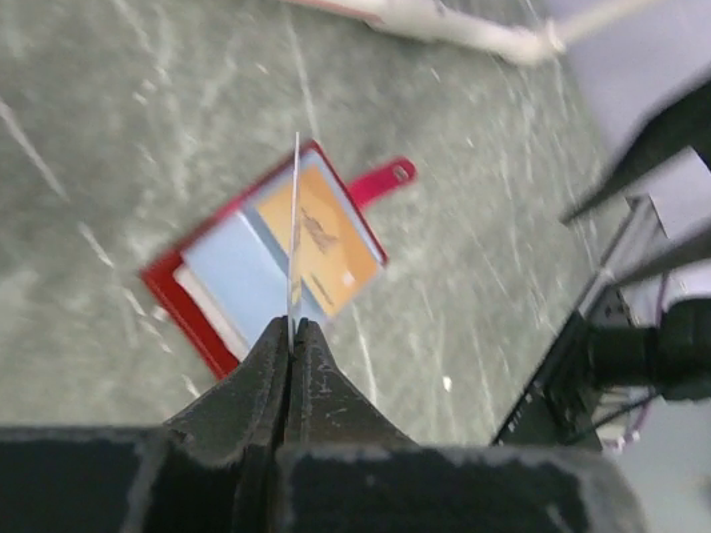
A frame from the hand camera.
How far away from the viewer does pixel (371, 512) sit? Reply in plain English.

Pixel (371, 512) lies at roughly 0.031 meters from the camera.

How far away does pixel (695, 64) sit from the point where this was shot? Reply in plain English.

Judging by eye, pixel (695, 64) is 0.672 meters from the camera.

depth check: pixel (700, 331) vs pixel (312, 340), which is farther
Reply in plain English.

As for pixel (700, 331) and pixel (312, 340), the farther away is pixel (700, 331).

